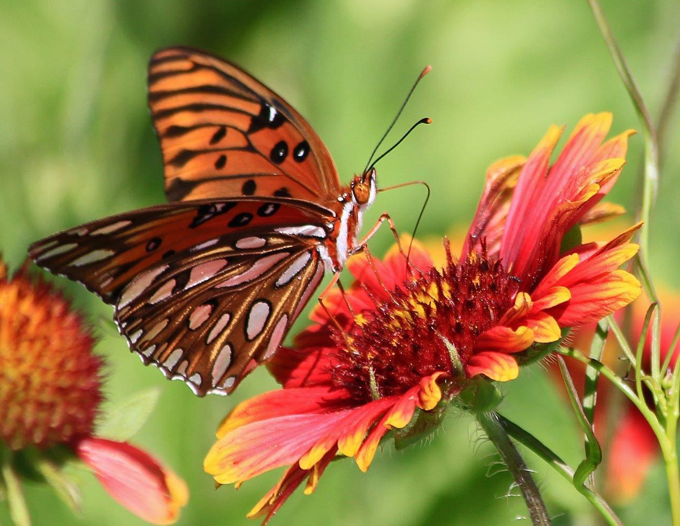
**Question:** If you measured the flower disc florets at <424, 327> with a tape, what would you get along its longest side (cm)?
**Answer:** 2.5

